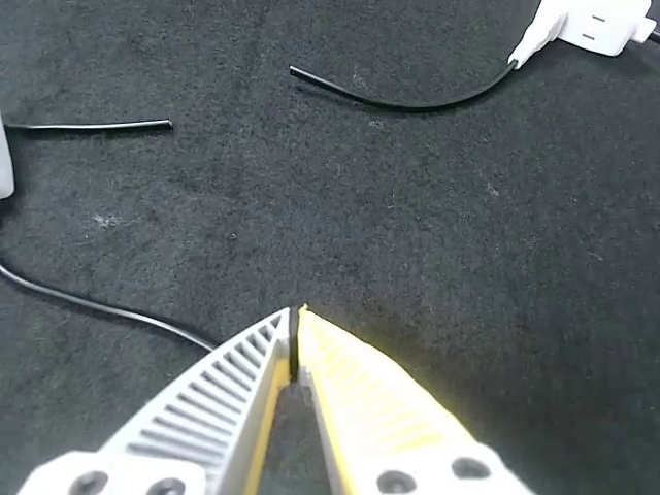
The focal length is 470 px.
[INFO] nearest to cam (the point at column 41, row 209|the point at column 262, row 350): point at column 262, row 350
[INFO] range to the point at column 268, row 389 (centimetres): 10.7
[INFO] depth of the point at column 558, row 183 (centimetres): 21.5
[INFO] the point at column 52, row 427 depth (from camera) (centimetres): 15.9
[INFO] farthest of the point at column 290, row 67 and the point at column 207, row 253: point at column 290, row 67
